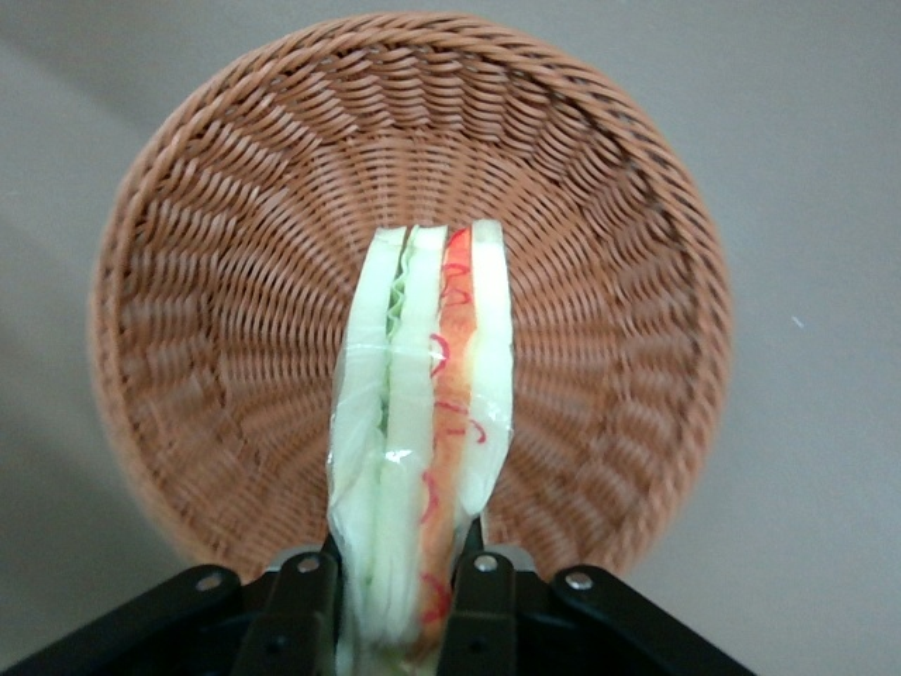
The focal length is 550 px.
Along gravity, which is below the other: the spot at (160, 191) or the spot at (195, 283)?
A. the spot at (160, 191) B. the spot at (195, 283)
B
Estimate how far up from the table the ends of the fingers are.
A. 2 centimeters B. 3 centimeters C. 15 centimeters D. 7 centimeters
C
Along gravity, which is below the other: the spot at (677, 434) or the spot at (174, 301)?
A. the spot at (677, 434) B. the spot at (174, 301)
B
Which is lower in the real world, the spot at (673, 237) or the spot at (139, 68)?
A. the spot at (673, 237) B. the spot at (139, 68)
B
